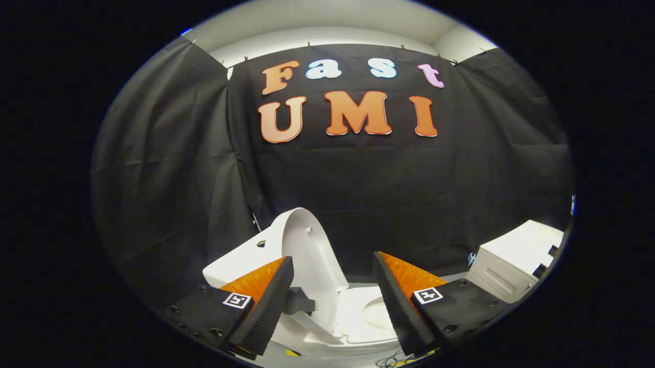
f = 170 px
<question>How far back from the lens is pixel (380,187)?</question>
<answer>97.7 centimetres.</answer>
<question>Estimate the camera's range to pixel (261,159).</question>
<answer>103.4 centimetres.</answer>
<question>does the camera sit more than 200 centimetres from pixel (246,140)</question>
<answer>No.</answer>
<question>Compute the depth of pixel (211,132) in camera coordinates.</question>
<answer>84.7 centimetres.</answer>
